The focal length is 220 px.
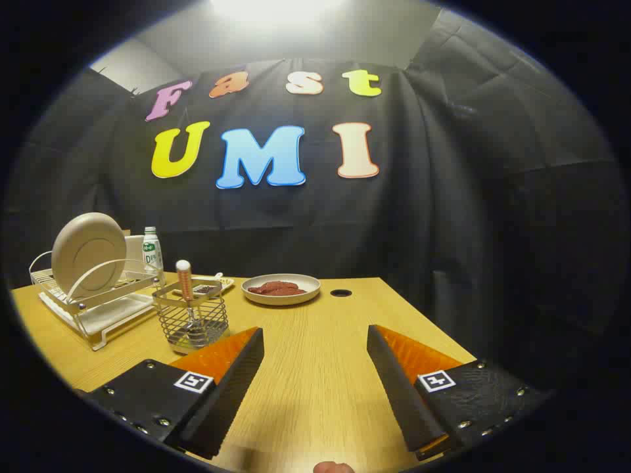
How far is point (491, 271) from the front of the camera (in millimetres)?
498

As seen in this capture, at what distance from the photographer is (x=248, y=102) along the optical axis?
76.0 centimetres

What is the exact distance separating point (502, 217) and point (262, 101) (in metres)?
1.063

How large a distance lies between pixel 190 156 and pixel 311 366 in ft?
3.155

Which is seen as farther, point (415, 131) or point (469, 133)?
point (415, 131)

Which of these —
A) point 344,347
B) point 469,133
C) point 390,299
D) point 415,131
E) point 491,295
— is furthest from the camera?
point 415,131

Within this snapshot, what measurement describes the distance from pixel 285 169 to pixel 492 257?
79.9cm

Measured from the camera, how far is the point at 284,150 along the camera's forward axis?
766 mm

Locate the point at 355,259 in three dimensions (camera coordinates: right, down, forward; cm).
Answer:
(14.5, 9.7, 77.5)

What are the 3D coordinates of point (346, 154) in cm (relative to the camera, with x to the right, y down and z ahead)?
(11.5, -36.3, 76.4)

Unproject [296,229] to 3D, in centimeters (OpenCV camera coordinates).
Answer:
(-6.7, -2.9, 77.2)

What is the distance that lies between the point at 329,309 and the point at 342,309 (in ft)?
0.077

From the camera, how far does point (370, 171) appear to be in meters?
0.764

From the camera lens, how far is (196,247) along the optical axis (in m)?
0.761

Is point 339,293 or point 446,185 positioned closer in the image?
point 339,293

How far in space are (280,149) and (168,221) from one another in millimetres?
576

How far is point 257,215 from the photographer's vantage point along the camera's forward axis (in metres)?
0.769

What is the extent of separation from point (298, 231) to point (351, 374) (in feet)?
2.079

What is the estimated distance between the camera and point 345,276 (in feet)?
2.543

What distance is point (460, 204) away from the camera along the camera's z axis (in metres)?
0.609

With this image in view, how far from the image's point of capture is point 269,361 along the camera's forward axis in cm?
19.9

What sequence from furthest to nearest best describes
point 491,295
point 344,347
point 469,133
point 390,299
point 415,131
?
point 415,131 > point 469,133 > point 491,295 > point 390,299 > point 344,347
